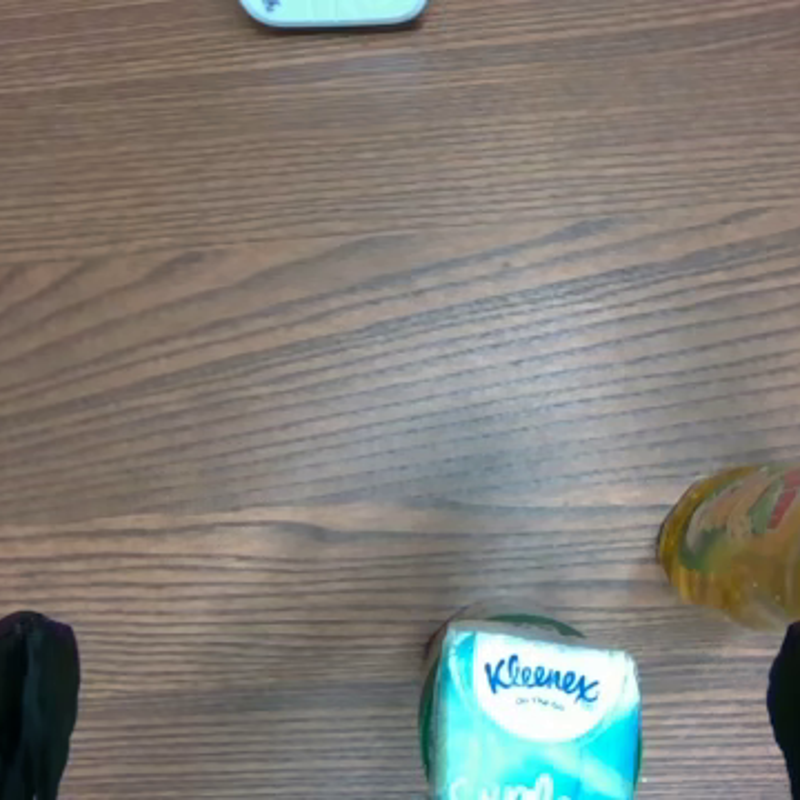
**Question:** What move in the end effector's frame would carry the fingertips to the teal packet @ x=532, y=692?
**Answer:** right: 3.1 centimeters, down: 7.7 centimeters and forward: 6.4 centimeters

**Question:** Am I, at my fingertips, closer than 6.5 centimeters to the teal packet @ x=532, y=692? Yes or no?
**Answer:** no

